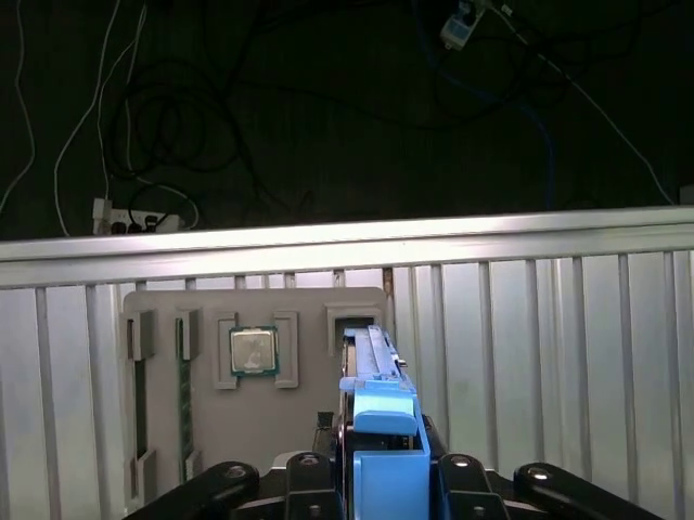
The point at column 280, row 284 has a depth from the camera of 0.35m.
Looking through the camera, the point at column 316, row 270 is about 0.35m away.
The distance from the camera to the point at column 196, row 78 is 1.17m.
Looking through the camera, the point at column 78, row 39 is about 1.17m away.
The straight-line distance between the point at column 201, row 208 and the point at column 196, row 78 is 0.36m.
